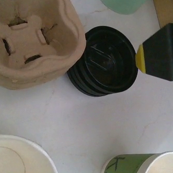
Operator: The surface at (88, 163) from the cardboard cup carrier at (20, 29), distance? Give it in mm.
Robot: 197
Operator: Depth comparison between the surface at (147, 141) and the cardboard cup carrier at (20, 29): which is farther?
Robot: surface at (147, 141)
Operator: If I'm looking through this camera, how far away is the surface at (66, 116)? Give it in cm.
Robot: 29.0
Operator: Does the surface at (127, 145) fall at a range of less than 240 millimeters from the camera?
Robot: Nope
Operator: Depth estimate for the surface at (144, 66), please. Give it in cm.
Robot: 23.6
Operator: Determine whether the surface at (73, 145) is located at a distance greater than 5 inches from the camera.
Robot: Yep
